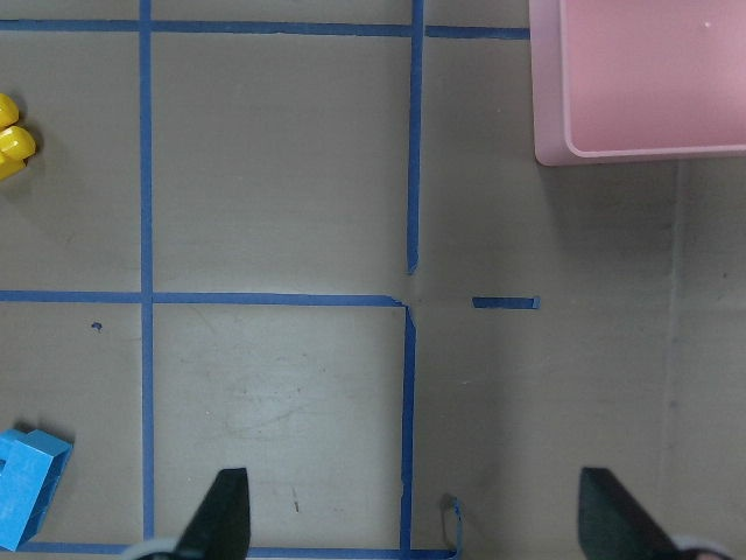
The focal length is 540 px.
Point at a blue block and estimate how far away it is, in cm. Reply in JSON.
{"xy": [35, 457], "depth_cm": 47.4}
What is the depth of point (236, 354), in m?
0.496
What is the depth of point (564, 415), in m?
0.501
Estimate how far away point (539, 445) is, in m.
0.503
